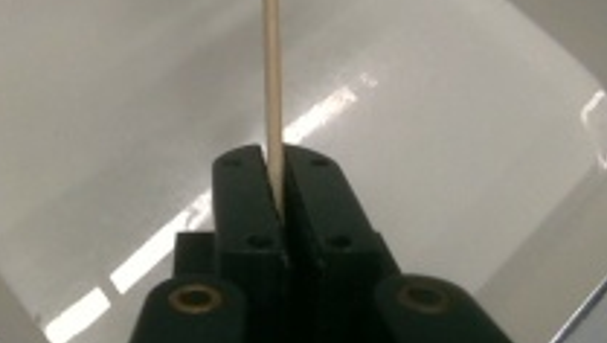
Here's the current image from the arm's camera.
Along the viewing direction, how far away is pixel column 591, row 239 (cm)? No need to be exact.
14 cm.
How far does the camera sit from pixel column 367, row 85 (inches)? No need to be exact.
6 in.
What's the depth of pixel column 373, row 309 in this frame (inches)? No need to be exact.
3 in.
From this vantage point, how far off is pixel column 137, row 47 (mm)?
136 mm.
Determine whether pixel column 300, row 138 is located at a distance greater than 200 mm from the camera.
Nope.
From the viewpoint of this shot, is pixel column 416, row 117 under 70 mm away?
Nope.
